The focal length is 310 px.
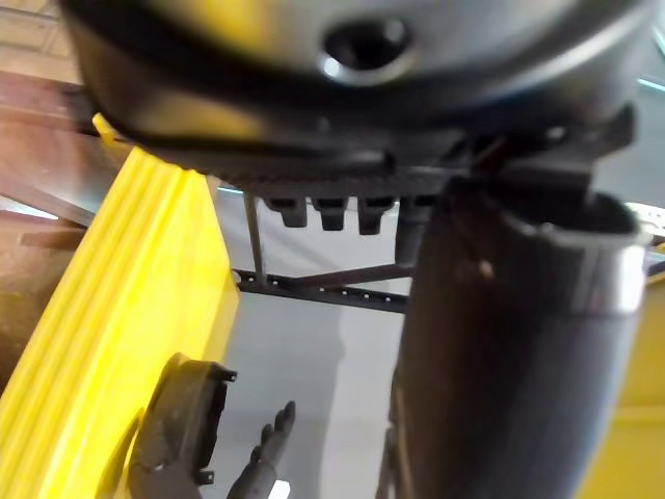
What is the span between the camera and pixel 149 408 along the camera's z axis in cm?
31.7

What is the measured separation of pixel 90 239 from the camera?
254mm

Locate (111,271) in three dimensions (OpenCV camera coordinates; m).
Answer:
(-0.188, 0.000, 0.248)

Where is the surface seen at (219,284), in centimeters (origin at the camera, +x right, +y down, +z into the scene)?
(-21.8, 2.2, 53.1)

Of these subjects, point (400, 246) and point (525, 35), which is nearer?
point (525, 35)

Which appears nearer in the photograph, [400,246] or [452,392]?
[452,392]

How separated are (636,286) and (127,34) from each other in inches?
2.87

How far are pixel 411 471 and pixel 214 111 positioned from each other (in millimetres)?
76

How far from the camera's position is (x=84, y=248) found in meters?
0.251

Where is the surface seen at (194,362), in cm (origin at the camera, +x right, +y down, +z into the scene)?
(-18.3, 10.8, 37.5)

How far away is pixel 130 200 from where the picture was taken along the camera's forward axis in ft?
0.896

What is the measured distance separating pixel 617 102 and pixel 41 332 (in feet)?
1.064

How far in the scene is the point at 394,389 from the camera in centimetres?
7.1

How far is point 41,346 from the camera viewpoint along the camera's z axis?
22.1cm

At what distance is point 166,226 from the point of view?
0.287m

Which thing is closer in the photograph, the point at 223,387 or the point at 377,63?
the point at 377,63

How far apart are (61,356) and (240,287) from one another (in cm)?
52.1

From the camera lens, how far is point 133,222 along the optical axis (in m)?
0.267

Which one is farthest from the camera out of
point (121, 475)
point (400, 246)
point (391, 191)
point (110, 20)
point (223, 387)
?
point (223, 387)

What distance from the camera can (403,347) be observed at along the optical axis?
0.065 m

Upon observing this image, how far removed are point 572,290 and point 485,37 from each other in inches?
1.35

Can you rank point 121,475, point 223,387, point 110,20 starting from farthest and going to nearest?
point 223,387 → point 121,475 → point 110,20
